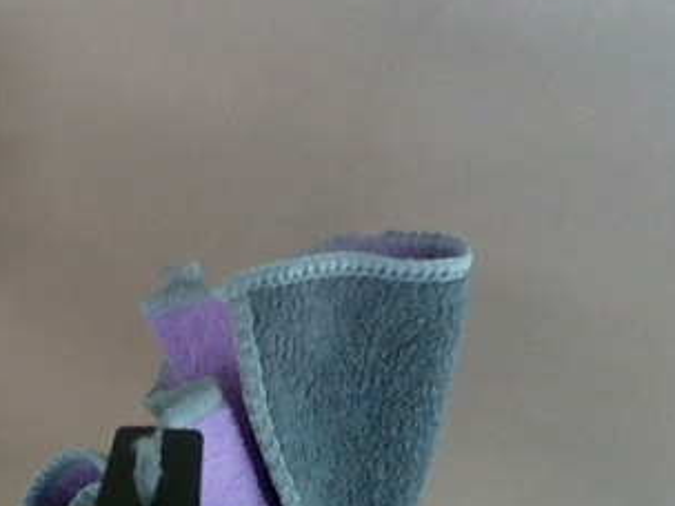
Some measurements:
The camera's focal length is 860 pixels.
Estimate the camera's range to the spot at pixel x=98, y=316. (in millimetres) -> It's 454 mm away.
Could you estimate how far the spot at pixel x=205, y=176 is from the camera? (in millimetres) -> About 434 mm.
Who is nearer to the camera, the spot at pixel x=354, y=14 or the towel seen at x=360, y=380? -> Looks like the towel seen at x=360, y=380.
